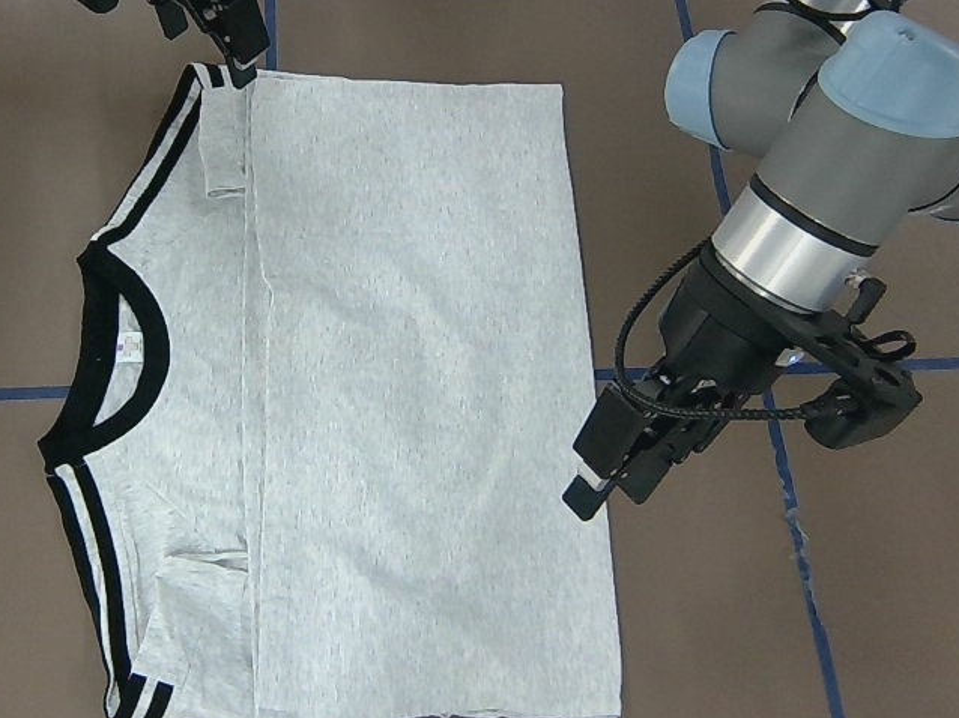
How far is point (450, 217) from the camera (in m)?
0.891
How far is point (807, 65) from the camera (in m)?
0.657
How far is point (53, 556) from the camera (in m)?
0.775
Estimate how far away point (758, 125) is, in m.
0.668
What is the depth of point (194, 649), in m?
0.726
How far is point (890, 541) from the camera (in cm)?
80.4
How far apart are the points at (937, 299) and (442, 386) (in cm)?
43.8
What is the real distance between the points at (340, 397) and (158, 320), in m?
0.162
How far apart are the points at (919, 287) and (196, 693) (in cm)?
67.9
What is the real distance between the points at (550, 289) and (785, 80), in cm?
27.2
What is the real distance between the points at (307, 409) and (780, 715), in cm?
40.8
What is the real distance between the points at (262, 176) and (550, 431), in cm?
32.3
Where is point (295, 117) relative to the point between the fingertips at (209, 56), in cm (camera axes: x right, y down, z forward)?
6.9, 4.5, 5.2
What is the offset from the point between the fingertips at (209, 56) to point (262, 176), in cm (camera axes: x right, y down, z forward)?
4.2, 9.9, 2.8
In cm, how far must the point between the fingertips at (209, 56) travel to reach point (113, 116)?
12.0
